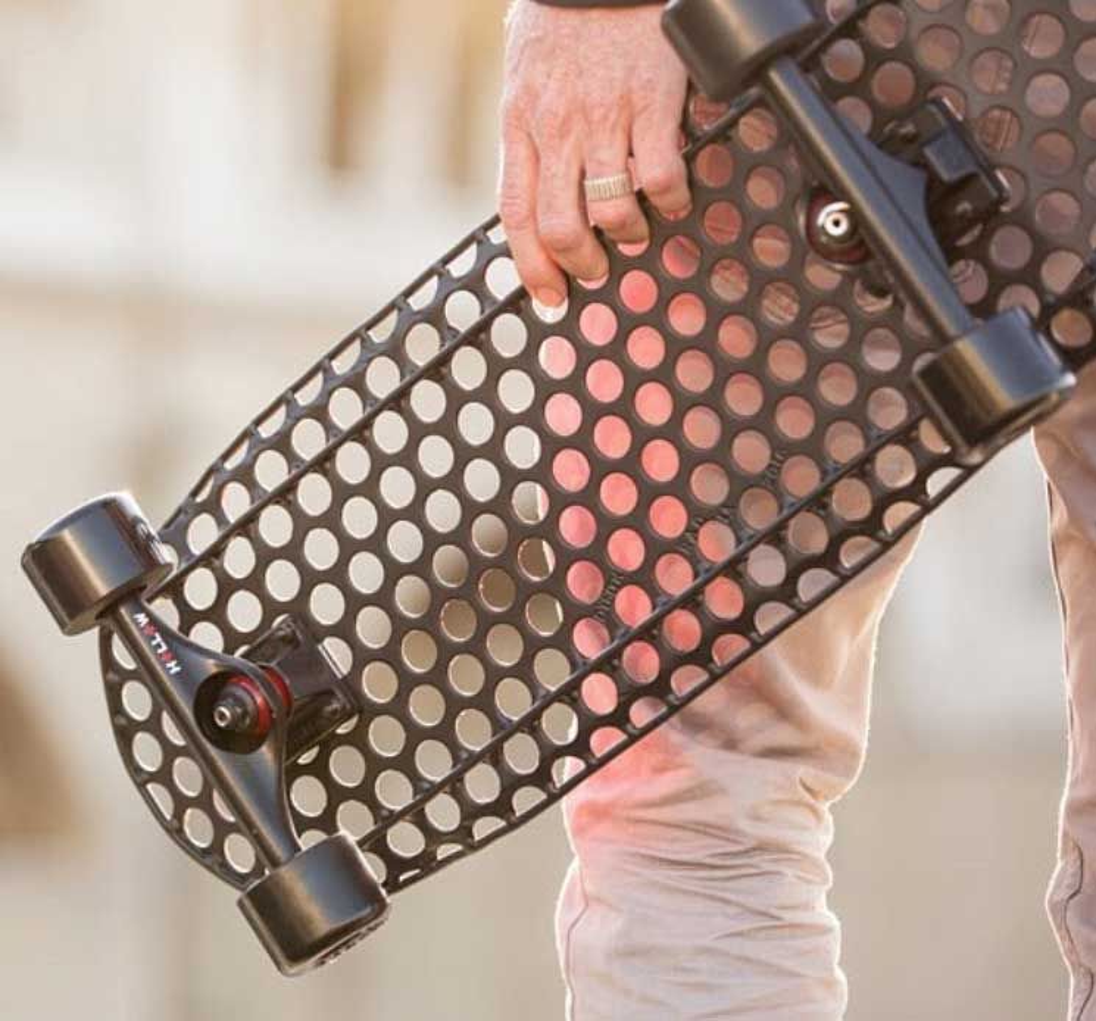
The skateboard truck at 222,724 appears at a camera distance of 1.6 metres.
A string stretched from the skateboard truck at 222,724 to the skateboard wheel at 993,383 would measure 0.4 metres.
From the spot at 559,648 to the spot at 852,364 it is 0.2 metres.
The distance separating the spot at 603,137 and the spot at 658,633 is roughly 0.2 metres.
